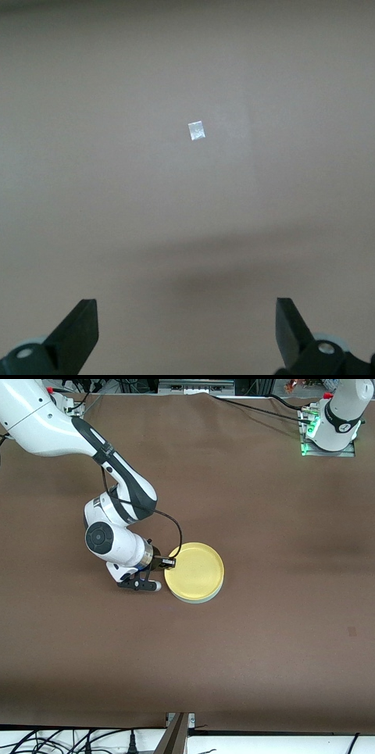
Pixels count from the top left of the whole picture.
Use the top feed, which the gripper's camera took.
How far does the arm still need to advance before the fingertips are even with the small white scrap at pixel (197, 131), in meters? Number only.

0.375

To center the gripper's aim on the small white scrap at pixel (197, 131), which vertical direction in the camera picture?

up

